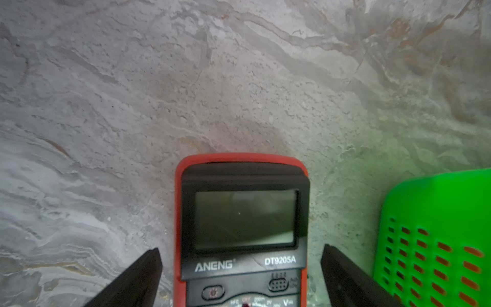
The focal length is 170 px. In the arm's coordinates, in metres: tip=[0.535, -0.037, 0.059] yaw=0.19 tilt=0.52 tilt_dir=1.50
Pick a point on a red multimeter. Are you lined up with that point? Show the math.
Red multimeter: pixel (242, 221)
Where the gripper would land: (239, 248)
Error right in the picture ≈ 0.002 m
Error up in the picture ≈ 0.015 m
Picture right, in the arm's axes = (cos(yaw), sin(yaw)) = (cos(0.19), sin(0.19)) = (0.982, 0.189)
Picture up, in the arm's axes = (-sin(yaw), cos(yaw)) = (-0.189, 0.982)
Move = error right * picture right + error up * picture up = 0.002 * (0.982, 0.189) + 0.015 * (-0.189, 0.982) = (-0.001, 0.015) m
Target = tip + move = (0.535, -0.037) + (-0.001, 0.015) = (0.534, -0.022) m
Length of the move = sqrt((-0.001)^2 + 0.015^2) = 0.015 m
Lined up (within 0.02 m)? 0.015 < 0.02, so yes
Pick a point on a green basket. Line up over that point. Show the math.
Green basket: pixel (438, 202)
Where the gripper would land: (239, 248)
Error right in the picture ≈ 0.121 m
Error up in the picture ≈ 0.025 m
Picture right, in the arm's axes = (cos(yaw), sin(yaw)) = (cos(0.19), sin(0.19)) = (0.982, 0.189)
Picture up, in the arm's axes = (-sin(yaw), cos(yaw)) = (-0.189, 0.982)
Move = error right * picture right + error up * picture up = 0.121 * (0.982, 0.189) + 0.025 * (-0.189, 0.982) = (0.114, 0.047) m
Target = tip + move = (0.535, -0.037) + (0.114, 0.047) = (0.649, 0.010) m
Length of the move = sqrt(0.114^2 + 0.047^2) = 0.123 m
Lined up before moving (within 0.02 m)? 0.123 >= 0.02, so no
